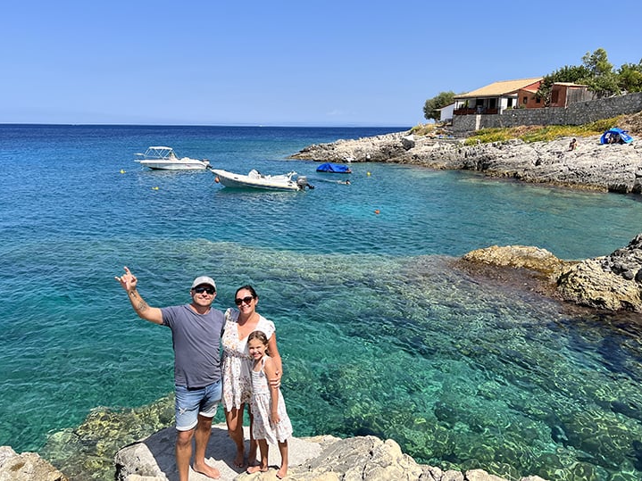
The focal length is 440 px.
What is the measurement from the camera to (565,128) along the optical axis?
1963 inches

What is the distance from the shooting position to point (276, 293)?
47.2 ft

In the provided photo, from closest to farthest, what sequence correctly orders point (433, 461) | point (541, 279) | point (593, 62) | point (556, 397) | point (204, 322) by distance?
1. point (204, 322)
2. point (433, 461)
3. point (556, 397)
4. point (541, 279)
5. point (593, 62)

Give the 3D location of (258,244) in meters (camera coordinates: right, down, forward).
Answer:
(-2.94, 0.17, 20.65)

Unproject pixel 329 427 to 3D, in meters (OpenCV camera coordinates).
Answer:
(0.16, 3.49, 8.20)

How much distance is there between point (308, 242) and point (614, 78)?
175 feet

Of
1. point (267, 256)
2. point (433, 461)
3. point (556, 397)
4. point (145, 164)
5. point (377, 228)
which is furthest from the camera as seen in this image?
point (145, 164)

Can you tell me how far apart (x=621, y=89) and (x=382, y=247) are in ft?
176

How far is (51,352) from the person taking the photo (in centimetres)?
1064

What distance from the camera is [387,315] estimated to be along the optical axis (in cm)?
1274

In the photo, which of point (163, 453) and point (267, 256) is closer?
point (163, 453)

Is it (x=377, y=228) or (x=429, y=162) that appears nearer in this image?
(x=377, y=228)

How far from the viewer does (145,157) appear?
68740 mm

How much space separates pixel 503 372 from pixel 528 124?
52874mm

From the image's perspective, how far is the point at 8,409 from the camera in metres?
8.60

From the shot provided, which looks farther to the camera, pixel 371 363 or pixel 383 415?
pixel 371 363

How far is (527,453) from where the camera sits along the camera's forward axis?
749cm

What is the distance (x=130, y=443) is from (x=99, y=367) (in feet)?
10.3

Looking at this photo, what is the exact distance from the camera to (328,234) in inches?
899

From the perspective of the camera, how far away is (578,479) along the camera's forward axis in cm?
692

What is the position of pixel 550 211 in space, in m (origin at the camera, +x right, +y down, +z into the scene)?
(14.42, -1.85, 27.78)

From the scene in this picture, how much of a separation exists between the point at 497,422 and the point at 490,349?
279 centimetres

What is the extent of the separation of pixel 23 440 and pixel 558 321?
12721 millimetres
